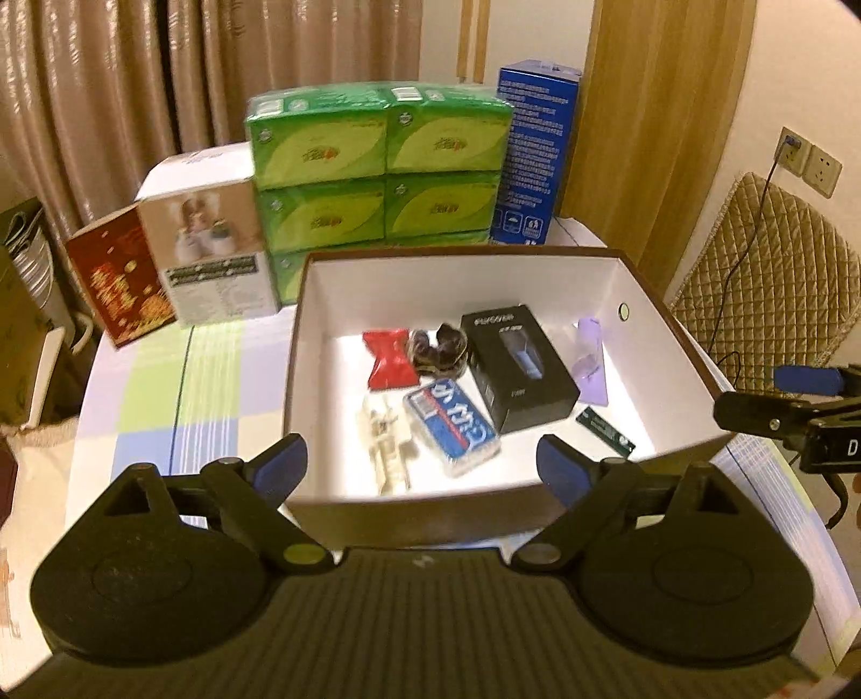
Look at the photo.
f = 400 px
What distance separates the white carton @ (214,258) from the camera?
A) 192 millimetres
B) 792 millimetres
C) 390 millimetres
C) 390 millimetres
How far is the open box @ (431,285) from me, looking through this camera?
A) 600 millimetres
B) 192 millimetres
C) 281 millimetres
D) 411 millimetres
D) 411 millimetres
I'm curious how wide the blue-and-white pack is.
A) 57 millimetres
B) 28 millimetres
A) 57 millimetres
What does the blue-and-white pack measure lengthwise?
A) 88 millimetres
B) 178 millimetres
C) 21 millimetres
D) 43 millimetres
A) 88 millimetres
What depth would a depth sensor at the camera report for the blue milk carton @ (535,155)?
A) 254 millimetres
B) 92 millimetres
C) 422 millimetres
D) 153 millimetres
C) 422 millimetres
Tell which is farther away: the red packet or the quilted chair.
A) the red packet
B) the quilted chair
B) the quilted chair
